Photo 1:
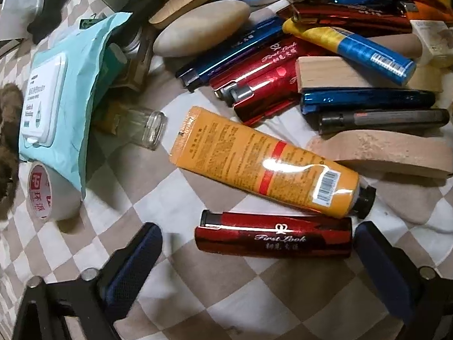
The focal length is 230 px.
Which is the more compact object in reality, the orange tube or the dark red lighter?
dark red lighter
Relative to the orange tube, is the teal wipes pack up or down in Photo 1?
up
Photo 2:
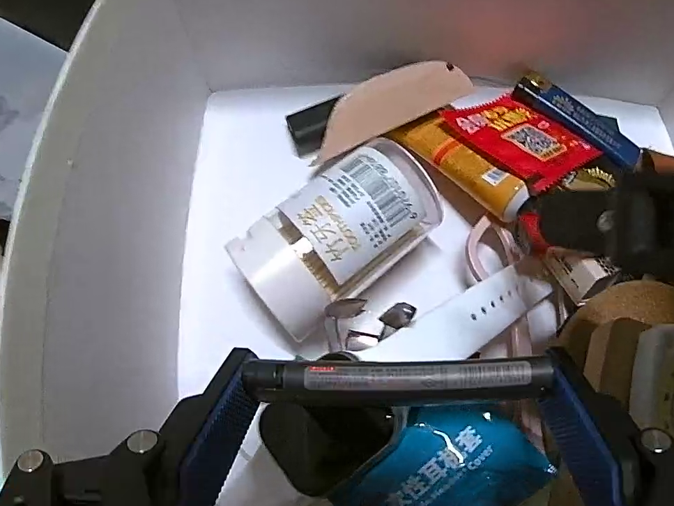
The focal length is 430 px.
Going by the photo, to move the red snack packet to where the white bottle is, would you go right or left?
left
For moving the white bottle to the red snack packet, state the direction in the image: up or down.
up
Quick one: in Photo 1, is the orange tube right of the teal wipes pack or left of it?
right
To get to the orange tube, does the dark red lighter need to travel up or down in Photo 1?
up
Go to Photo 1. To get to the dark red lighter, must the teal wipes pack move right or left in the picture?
right
